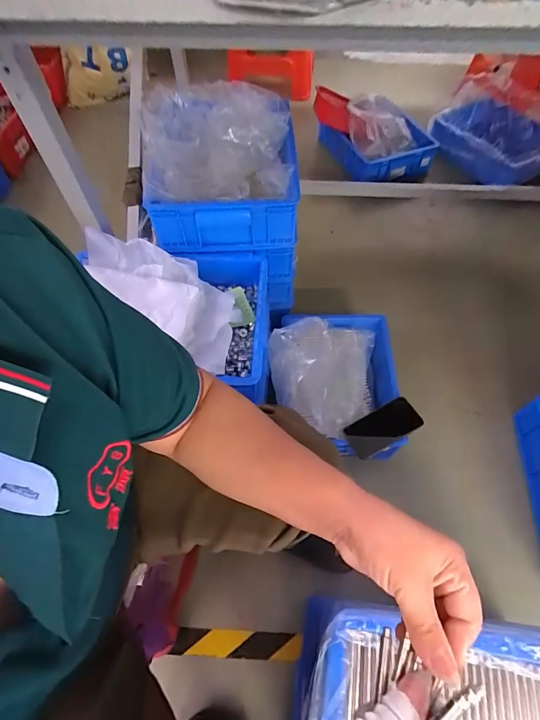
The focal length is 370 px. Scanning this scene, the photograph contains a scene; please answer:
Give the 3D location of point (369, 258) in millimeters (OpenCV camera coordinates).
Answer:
(374, -385, 1389)

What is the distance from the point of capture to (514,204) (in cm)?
119.9

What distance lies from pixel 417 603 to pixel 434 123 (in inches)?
68.12

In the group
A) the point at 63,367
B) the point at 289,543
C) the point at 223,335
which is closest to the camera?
the point at 63,367

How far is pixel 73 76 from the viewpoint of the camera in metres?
1.391

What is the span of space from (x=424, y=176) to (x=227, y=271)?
112.2cm

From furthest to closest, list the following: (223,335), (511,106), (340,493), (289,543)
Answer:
1. (511,106)
2. (223,335)
3. (289,543)
4. (340,493)

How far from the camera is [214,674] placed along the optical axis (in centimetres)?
66.6

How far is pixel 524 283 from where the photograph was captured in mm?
1312

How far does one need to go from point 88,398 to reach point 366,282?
1327 mm

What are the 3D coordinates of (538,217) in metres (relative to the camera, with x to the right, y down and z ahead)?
(0.885, -0.472, 1.209)

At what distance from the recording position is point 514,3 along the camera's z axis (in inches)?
14.08

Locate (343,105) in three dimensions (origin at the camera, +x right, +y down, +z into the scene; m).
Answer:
(0.270, -0.935, 1.346)

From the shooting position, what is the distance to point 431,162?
4.633 ft

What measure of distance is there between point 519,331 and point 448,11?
4.316ft

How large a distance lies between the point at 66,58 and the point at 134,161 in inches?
36.47

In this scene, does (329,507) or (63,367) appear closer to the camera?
(63,367)

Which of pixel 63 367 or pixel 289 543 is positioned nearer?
pixel 63 367

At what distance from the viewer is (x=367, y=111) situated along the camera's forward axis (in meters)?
1.349

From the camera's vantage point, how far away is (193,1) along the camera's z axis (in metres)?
0.319

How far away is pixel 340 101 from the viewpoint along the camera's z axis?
1.300 m

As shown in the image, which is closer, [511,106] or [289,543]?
[289,543]

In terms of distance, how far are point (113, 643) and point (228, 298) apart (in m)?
0.512
